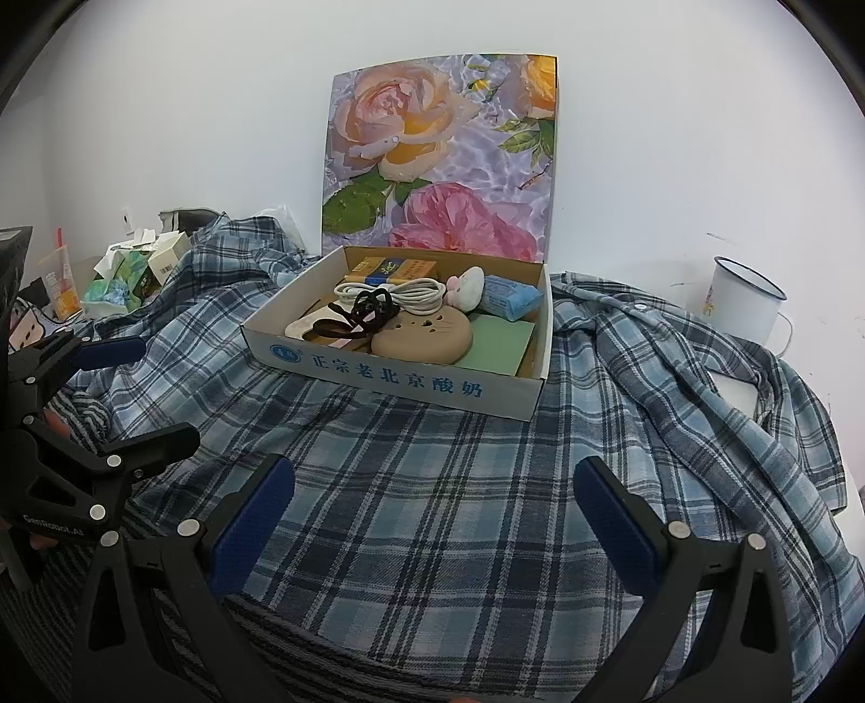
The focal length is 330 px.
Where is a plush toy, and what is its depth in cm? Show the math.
Location: (464, 293)
Endpoints: (460, 310), (468, 268)
Size in the image = sqrt((468 - 460)^2 + (310 - 268)^2) = 43 px
Real size: about 3.7 cm
Depth = focal length * real size / size in the image = 330 * 3.7 / 43 = 28.4 cm
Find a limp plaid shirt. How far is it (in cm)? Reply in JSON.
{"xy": [433, 559], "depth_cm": 14.0}
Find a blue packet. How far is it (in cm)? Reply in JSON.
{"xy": [506, 298], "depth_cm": 26.8}
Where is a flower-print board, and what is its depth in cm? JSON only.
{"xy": [439, 152], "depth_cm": 32.4}
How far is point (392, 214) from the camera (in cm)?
37.2
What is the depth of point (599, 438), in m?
0.197
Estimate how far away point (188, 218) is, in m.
0.471
